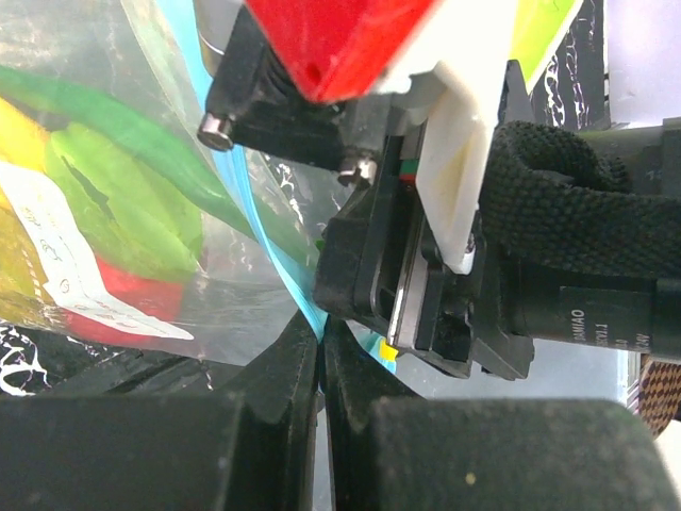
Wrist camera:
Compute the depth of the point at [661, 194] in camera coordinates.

4.2 inches

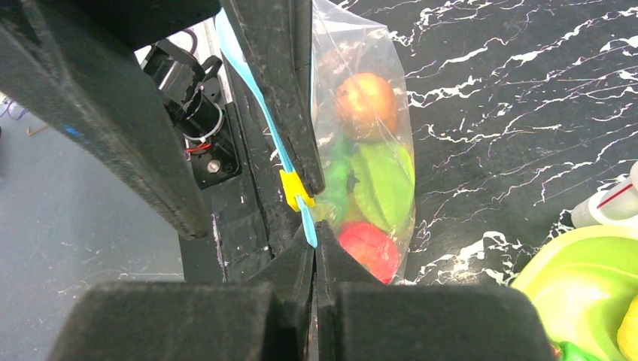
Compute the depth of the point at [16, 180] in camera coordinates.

22.8 inches

